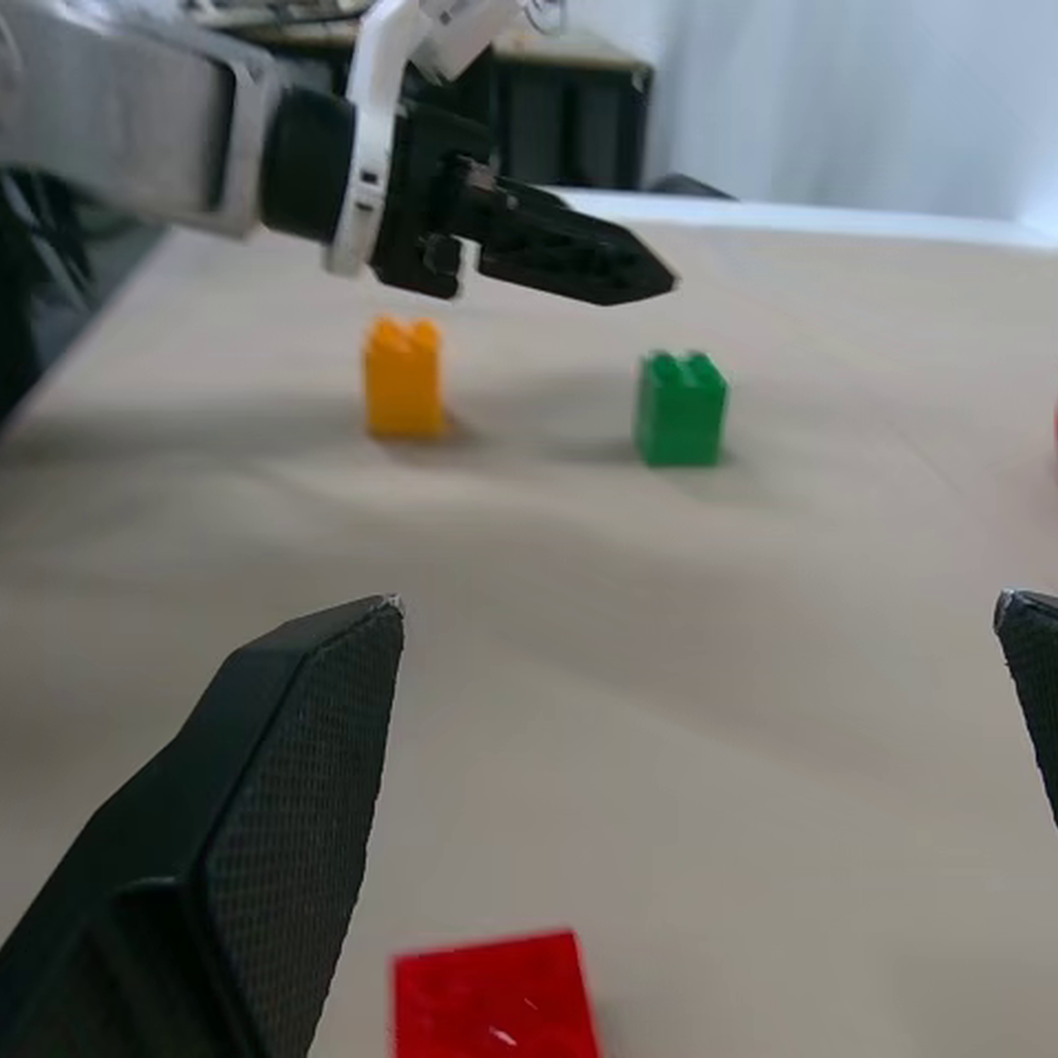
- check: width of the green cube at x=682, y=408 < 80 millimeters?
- yes
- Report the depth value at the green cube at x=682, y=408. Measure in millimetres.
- 353 millimeters
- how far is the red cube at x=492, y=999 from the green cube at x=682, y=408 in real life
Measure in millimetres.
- 250 millimeters
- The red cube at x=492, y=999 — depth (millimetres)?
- 143 millimeters
